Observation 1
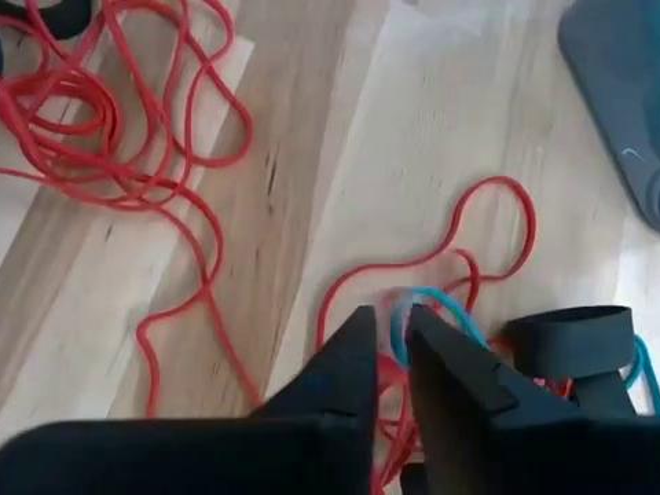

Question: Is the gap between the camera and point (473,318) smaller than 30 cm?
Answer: yes

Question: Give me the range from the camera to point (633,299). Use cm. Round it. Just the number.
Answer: 19

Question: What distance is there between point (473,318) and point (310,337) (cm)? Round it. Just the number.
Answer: 6

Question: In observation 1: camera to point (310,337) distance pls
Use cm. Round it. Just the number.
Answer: 15

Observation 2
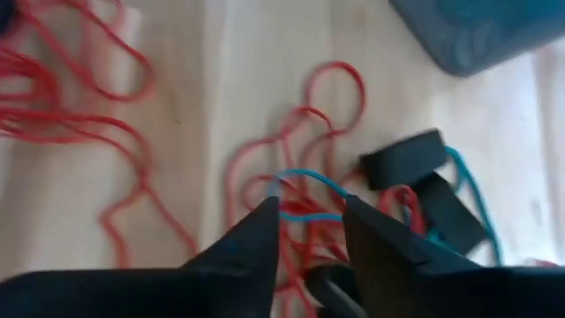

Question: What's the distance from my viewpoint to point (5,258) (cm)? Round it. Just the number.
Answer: 12

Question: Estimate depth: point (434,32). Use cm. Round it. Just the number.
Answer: 18

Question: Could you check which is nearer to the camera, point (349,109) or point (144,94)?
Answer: point (144,94)

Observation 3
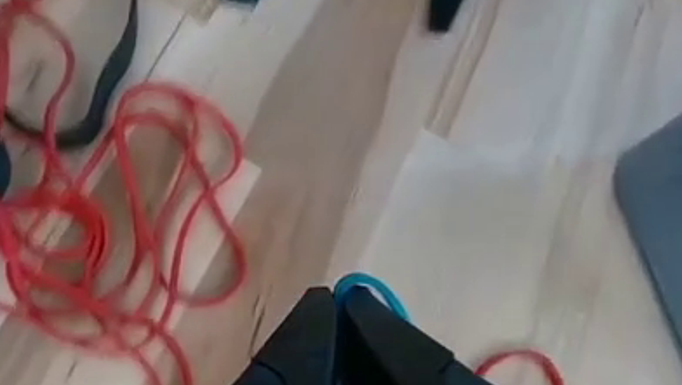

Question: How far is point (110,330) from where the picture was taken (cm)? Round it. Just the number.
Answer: 16

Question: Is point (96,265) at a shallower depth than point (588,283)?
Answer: yes

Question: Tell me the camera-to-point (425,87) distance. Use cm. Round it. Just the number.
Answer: 23

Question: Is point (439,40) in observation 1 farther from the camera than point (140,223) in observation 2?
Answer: yes

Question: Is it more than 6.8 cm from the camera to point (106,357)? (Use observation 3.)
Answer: yes

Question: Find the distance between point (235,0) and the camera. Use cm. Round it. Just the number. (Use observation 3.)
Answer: 9

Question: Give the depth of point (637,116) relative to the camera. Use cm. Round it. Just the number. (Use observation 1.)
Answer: 18

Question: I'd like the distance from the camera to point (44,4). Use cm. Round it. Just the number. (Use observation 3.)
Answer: 19

